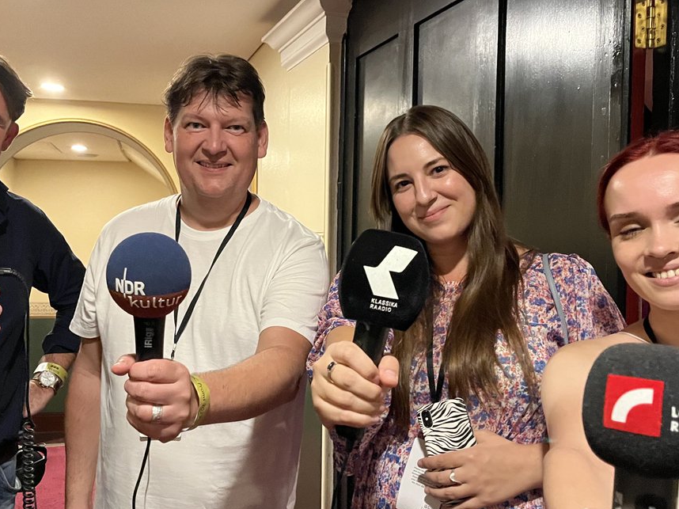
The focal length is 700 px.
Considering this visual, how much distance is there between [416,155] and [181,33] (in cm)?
328

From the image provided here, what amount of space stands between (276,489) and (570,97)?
1252mm

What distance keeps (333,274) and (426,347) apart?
2310mm

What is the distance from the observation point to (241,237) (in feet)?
5.01

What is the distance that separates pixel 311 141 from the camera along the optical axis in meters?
3.69

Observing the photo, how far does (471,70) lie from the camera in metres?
2.35

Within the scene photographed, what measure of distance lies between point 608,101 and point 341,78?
6.10 ft

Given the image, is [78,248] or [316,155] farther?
[78,248]

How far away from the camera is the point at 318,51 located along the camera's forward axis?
3.57 metres

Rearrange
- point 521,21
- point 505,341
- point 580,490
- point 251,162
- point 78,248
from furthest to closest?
point 78,248 > point 521,21 > point 251,162 > point 505,341 > point 580,490

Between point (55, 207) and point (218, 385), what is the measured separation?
1074 cm

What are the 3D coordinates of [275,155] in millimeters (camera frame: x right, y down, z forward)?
(-400, -617, 4360)

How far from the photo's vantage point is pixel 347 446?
3.63 feet

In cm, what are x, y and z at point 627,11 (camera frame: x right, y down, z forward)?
(68, -58, 170)

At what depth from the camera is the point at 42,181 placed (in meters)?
10.9

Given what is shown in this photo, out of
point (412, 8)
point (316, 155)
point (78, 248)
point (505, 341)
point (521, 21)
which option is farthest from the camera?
point (78, 248)

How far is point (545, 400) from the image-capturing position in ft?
3.57

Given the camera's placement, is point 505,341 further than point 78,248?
No

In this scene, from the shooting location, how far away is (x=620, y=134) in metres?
1.72

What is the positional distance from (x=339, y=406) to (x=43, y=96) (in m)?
5.96

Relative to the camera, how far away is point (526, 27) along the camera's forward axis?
2.08 meters

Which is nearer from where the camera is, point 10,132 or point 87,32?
point 10,132

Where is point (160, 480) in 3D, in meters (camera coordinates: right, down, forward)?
(-0.37, 0.46, 1.41)
